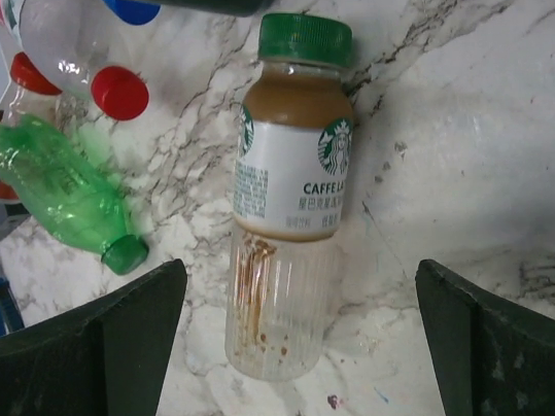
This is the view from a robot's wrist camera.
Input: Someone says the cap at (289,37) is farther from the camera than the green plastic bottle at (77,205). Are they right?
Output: No
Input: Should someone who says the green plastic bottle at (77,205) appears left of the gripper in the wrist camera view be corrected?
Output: No
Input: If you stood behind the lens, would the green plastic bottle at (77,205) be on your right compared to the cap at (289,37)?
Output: No
